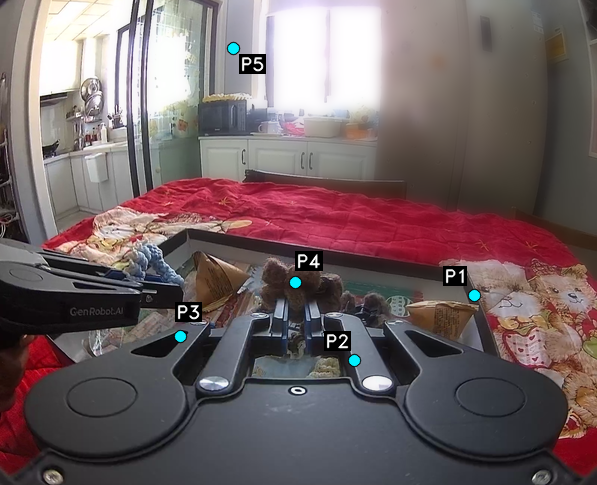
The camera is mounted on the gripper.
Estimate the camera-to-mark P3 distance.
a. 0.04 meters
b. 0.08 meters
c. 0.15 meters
b.
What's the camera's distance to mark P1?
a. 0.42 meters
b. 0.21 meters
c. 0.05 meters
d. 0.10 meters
b.
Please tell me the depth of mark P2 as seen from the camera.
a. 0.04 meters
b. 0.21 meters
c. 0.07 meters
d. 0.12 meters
c.
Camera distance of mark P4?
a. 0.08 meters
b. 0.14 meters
b.
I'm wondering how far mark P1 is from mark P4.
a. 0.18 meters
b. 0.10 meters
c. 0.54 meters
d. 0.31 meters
a.
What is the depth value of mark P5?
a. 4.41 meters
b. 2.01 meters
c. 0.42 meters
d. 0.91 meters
b.
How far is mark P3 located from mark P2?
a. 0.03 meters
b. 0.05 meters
b.
